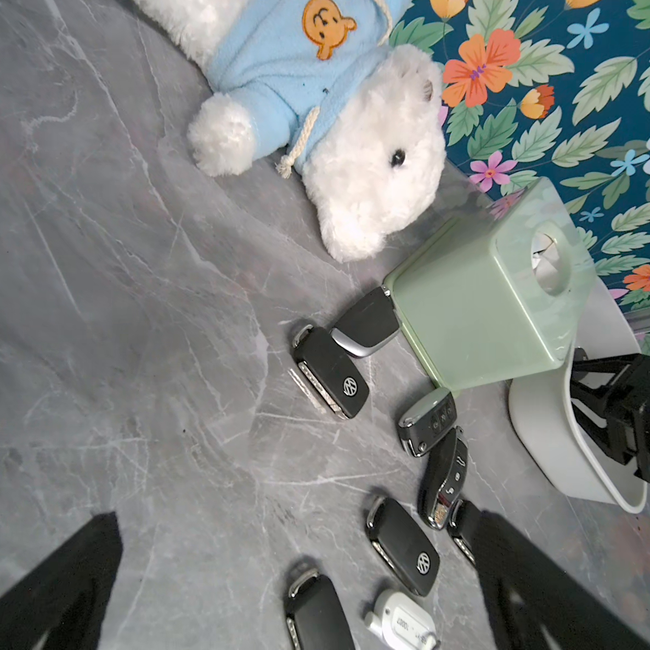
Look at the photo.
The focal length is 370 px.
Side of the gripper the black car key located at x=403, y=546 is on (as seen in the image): right
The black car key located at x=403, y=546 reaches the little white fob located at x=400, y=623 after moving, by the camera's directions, 0.2 in left, 1.6 in down and 0.5 in back.
